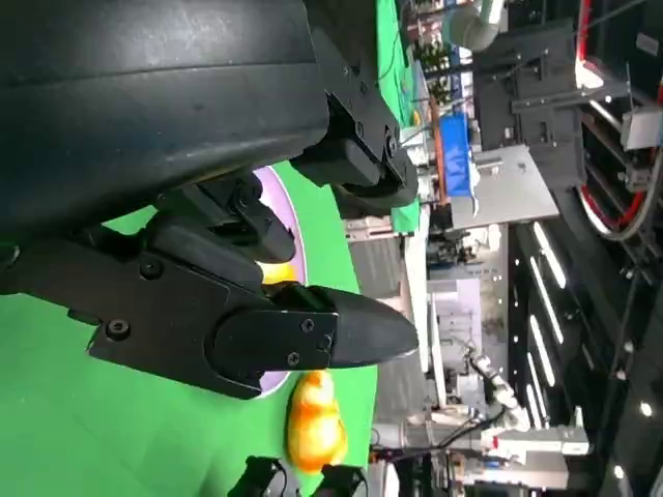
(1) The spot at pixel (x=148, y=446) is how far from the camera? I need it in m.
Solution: Maybe 0.226 m.
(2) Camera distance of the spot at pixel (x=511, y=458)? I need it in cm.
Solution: Maybe 249.8 cm.
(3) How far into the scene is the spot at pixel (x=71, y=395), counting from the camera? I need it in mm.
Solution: It's about 184 mm away.
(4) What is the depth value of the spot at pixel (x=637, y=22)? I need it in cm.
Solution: Looks like 440.6 cm.
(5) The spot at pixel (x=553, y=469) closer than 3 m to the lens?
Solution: no
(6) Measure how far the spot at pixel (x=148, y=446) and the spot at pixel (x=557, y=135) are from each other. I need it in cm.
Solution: roughly 254.0 cm
